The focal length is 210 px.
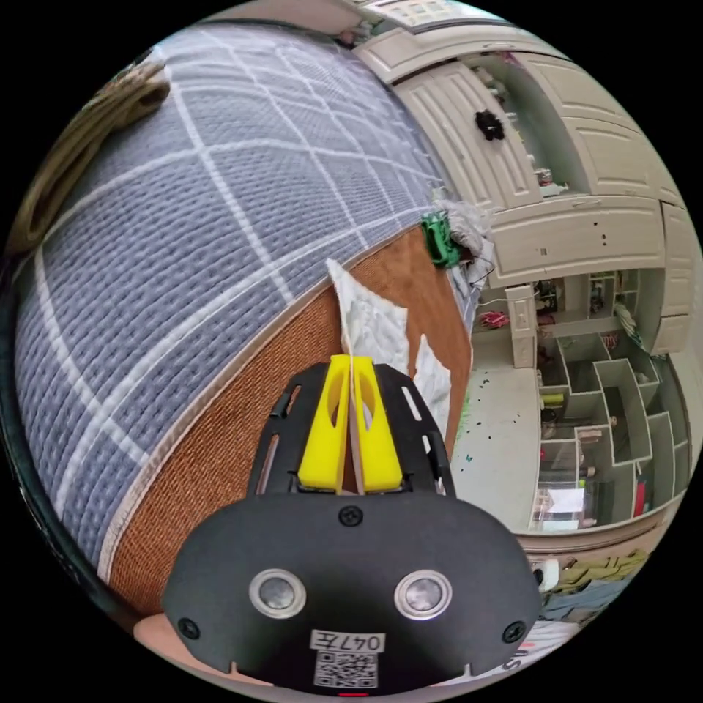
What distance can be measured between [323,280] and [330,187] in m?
0.218

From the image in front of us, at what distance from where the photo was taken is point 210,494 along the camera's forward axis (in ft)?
0.473

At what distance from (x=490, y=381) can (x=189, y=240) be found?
2.551 metres

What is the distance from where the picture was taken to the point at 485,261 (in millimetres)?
1098

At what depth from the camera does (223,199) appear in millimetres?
168

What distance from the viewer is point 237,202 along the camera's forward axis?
0.596 ft

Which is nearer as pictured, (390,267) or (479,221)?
(390,267)

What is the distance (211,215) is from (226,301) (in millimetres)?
104

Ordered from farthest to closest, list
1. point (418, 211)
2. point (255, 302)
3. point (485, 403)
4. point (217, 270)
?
1. point (485, 403)
2. point (418, 211)
3. point (255, 302)
4. point (217, 270)

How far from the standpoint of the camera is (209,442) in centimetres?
15.6

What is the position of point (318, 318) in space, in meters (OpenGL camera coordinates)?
(-0.049, 0.054, -0.273)

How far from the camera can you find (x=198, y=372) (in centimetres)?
15.7

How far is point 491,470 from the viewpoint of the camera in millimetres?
1360

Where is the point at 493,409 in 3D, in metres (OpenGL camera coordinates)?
(1.411, -0.522, -1.765)

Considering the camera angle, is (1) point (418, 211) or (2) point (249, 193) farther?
(1) point (418, 211)

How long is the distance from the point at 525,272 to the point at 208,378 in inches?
76.74

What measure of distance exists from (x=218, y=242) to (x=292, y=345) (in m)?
0.146

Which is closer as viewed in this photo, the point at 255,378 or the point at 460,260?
the point at 255,378

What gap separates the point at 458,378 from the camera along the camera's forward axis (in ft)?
2.627

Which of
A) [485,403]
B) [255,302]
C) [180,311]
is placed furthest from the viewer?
[485,403]

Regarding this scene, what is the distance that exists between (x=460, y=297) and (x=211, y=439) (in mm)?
1134

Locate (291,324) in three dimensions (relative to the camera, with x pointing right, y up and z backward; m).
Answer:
(-0.076, 0.041, -0.240)

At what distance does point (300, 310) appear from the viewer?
25.0 cm
